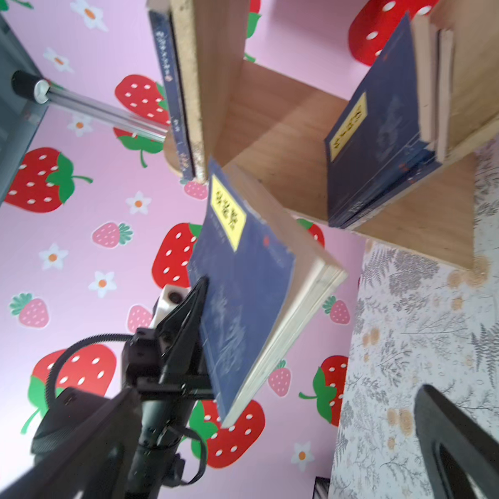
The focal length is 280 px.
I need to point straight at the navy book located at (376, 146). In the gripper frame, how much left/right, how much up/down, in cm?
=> Shift 9.7cm right and 4.4cm up.
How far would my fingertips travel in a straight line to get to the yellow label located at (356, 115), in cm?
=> Around 32.1cm, I'd say.
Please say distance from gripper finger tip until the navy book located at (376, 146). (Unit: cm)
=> I'd put it at 25.8cm.
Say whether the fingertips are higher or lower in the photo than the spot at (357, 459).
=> The fingertips are higher in the photo.
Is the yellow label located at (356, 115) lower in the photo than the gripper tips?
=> No.
